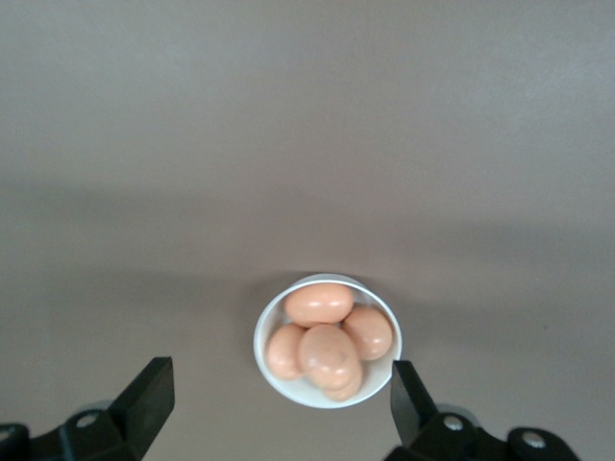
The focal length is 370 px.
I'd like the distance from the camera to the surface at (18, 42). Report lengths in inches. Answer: Approximately 11.7 in.
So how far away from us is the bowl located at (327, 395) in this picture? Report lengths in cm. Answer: Roughly 30.6 cm.
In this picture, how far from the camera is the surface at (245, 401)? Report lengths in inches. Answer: Maybe 14.7 in.
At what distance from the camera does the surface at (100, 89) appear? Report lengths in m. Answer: Around 0.303 m.
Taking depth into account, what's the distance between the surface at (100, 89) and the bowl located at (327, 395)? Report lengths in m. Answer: Estimated: 0.313 m.
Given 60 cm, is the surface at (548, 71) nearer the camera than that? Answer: Yes.
